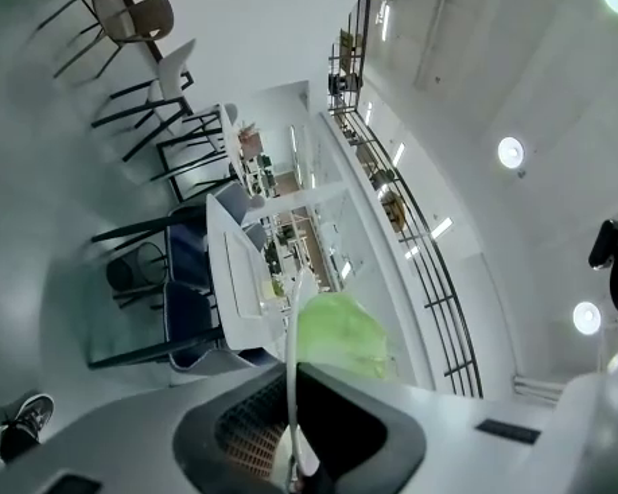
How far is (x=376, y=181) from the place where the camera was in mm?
4227

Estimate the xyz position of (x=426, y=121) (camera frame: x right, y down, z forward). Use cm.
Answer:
(284.4, -305.7, 424.0)

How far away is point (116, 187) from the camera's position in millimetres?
1046

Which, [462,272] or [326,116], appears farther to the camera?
[326,116]

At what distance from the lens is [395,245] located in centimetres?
338.9

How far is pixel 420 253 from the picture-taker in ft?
11.65

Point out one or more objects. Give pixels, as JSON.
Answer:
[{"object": "cabbage", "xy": [342, 333]}, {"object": "dish", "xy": [291, 357]}]

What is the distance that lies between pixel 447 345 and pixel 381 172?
12.016ft

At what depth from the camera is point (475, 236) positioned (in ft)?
11.96

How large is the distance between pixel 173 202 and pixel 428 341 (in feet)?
13.11

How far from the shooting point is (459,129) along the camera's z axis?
143.85 inches

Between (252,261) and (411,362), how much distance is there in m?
3.11

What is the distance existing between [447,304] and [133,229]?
167.55 inches

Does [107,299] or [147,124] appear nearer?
[107,299]

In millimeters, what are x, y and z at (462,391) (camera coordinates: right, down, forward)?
(2717, 2409, 2576)

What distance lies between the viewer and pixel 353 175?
13.131ft

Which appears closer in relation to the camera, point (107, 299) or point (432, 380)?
point (107, 299)

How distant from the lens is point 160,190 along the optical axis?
160.5 cm
